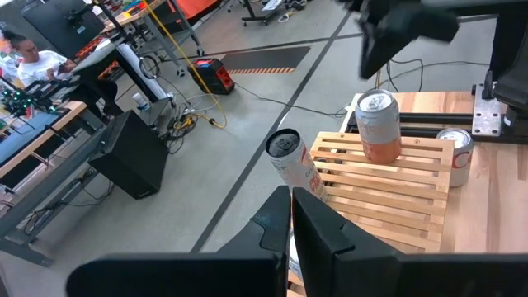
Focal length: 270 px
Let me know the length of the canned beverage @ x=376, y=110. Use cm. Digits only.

12.6

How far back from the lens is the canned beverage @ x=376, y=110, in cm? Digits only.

40.2

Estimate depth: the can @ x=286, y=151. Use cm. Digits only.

37.5

